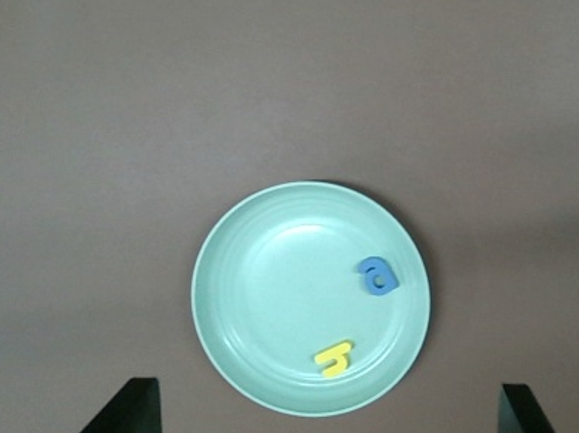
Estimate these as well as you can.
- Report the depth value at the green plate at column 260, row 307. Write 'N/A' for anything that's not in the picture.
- Approx. 0.515 m
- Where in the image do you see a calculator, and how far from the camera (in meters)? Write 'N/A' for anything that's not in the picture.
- N/A
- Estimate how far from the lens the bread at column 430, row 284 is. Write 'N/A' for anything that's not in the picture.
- N/A
